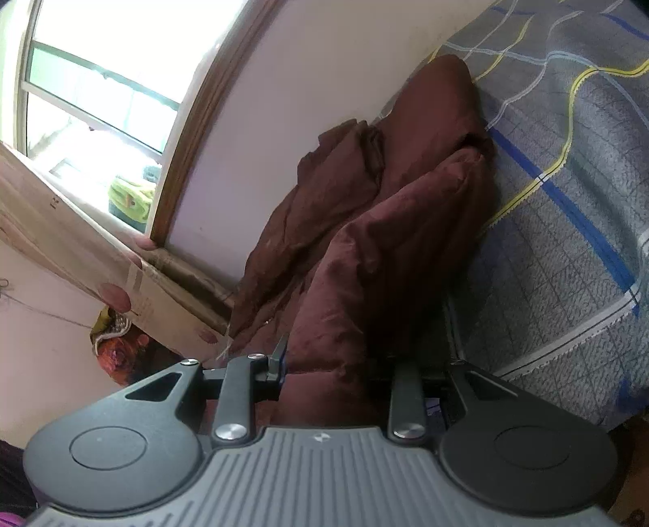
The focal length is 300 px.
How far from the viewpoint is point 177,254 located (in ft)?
3.503

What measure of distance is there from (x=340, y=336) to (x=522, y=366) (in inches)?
3.57

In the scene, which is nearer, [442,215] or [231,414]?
[231,414]

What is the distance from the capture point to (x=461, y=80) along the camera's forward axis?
0.775 feet

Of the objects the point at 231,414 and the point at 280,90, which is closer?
the point at 231,414

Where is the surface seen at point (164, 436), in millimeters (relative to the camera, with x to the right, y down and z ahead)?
(-33, 34, 50)

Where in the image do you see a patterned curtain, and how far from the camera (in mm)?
(81, 251), 809 mm

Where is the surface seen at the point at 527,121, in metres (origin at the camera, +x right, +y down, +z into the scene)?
(0.154, -0.114, 0.166)

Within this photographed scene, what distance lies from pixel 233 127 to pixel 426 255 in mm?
741

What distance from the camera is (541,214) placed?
13.7cm

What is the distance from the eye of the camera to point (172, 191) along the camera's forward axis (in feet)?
2.853

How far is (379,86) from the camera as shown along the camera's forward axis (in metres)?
0.598

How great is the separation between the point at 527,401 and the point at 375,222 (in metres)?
0.090

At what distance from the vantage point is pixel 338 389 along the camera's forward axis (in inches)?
3.50

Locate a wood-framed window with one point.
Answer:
[102,101]

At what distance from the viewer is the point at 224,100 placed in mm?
658

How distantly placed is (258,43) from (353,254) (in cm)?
70.5

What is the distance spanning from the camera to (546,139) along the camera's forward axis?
0.145 metres

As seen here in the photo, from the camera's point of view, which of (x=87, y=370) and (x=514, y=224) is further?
(x=87, y=370)
